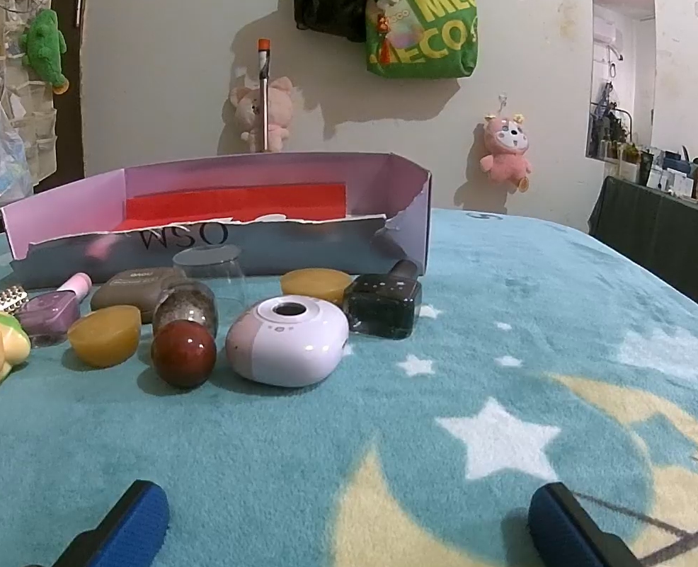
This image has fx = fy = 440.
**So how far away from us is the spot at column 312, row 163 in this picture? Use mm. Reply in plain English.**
The depth is 466mm.

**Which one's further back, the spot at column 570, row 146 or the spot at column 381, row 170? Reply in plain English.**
Looks like the spot at column 570, row 146.

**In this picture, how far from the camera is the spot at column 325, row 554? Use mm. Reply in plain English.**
About 91mm.

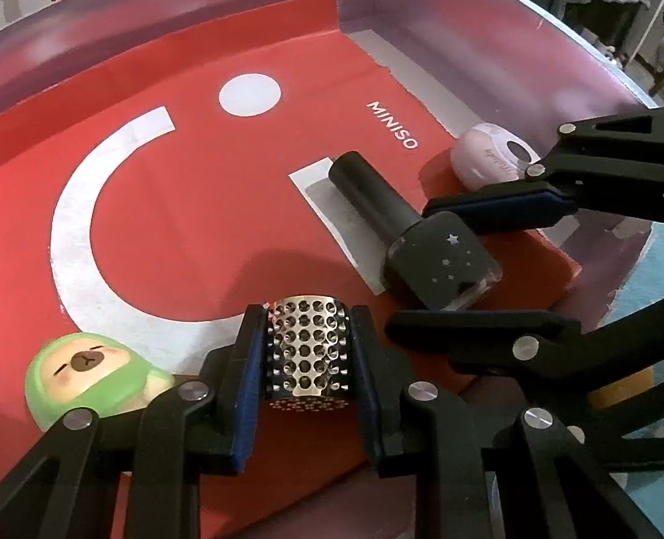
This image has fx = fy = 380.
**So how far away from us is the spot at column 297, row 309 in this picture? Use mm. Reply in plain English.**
The depth is 110mm.

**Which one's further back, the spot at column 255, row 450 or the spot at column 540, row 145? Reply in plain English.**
Looks like the spot at column 540, row 145.

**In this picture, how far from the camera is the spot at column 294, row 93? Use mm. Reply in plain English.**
About 183mm.

